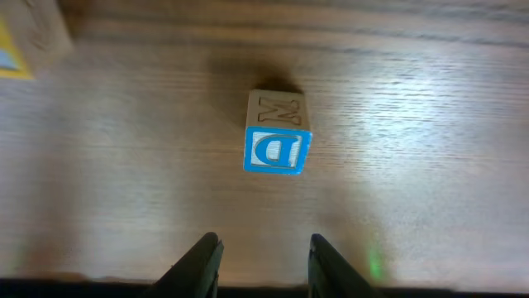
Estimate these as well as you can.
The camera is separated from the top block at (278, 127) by twelve centimetres.
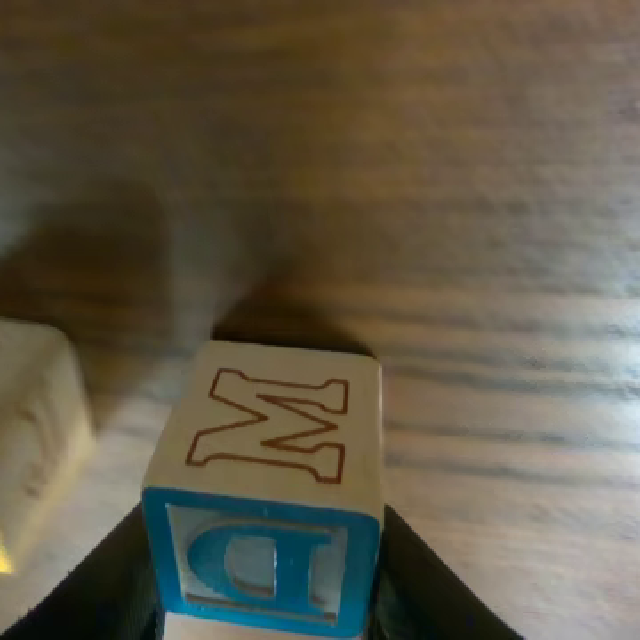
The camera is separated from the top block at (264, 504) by seven centimetres.
